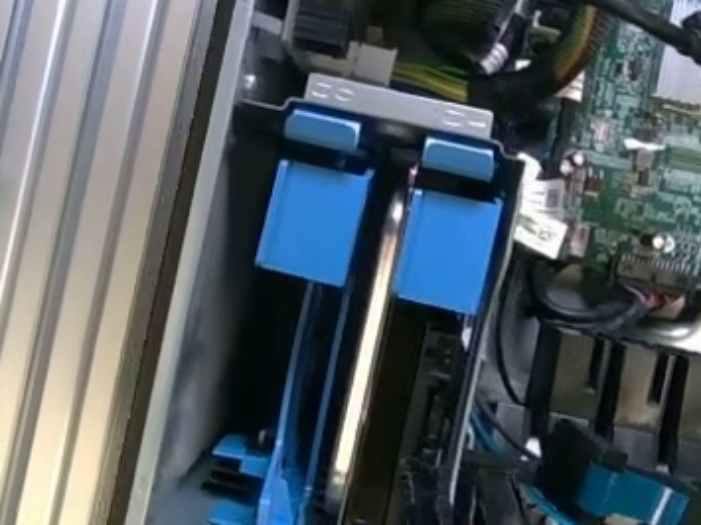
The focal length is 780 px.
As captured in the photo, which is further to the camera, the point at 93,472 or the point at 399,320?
the point at 93,472

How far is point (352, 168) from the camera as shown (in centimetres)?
18.7

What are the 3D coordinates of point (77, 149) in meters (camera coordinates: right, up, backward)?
(-0.121, 0.051, -0.350)

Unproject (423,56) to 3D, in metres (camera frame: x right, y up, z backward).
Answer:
(0.029, 0.081, -0.299)

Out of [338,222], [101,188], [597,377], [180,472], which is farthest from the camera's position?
[101,188]

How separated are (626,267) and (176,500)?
192 millimetres

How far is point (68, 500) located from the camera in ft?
1.182

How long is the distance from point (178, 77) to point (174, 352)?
0.664ft

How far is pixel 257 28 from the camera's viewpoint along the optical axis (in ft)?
0.610

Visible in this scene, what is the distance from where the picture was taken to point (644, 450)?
24.1 cm

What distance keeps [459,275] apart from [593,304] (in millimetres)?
150

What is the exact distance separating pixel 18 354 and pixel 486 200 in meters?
0.255

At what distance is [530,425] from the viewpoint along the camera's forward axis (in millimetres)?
246

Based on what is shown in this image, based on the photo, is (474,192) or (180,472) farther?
(180,472)

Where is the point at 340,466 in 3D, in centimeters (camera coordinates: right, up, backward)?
(-0.2, -5.0, -19.4)

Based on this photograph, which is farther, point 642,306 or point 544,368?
point 642,306

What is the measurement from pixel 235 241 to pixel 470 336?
6.5 cm

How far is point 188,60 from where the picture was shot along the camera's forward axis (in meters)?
0.344

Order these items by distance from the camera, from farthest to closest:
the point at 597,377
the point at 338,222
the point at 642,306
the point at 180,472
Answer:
the point at 642,306
the point at 597,377
the point at 180,472
the point at 338,222

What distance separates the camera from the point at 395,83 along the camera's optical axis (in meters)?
0.239

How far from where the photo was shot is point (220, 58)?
169 millimetres

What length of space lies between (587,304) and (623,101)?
0.085 meters

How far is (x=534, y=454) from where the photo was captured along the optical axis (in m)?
0.234
